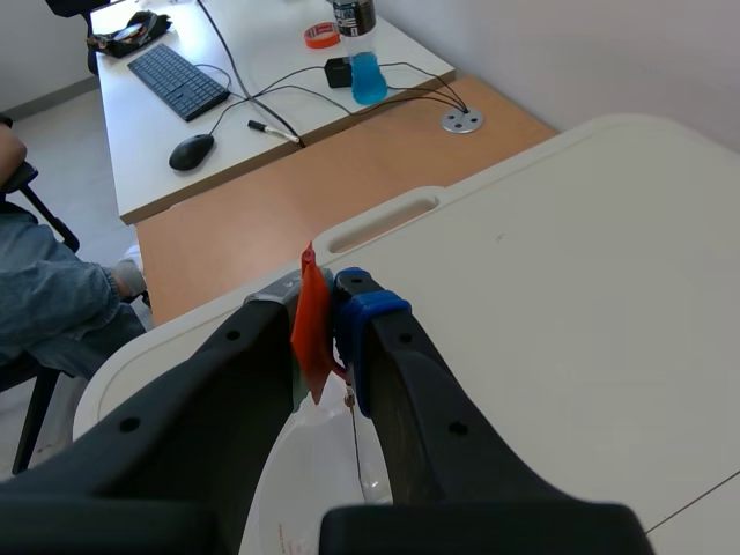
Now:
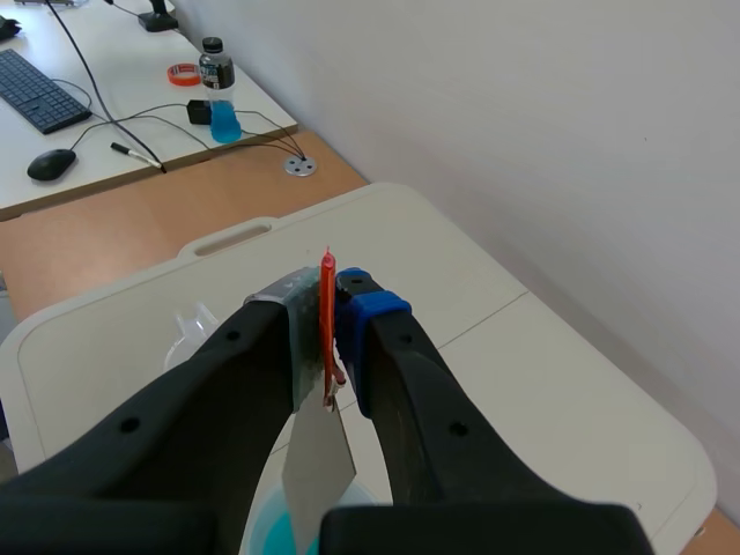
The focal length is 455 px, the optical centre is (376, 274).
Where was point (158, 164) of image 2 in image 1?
[296, 138]
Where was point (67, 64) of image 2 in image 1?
[209, 47]
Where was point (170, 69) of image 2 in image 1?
[307, 33]
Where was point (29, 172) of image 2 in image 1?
[171, 163]
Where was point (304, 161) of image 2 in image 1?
[467, 114]
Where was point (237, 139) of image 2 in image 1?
[383, 97]
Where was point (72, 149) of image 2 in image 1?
[211, 133]
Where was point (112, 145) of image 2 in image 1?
[249, 123]
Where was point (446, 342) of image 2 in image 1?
out of view
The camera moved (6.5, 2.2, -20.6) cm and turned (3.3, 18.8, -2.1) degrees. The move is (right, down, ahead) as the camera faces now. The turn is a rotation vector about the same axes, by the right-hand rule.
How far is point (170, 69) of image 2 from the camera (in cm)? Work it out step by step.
Same point in image 1: (307, 33)
Lens distortion: small
Corrected for the turn = (307, 33) rotated by (-3.3, -18.8, 2.1) degrees = (155, 37)
Parallax in y = 37 − 69 = -32 px
Pixels from centre = 37 − 274 = -237 px
Depth = (focal length × move down − pixels from centre × move ahead) ÷ parallax = (455 × 2.2 − (-237) × (-20.6)) ÷ (-32) = (1001 − 4882.2) ÷ (-32) = -3881.2 ÷ (-32) = 121.3 cm
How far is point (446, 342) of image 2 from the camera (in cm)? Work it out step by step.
Same point in image 1: out of view, so can't triangulate
Estimated depth ≈ 51.4 cm
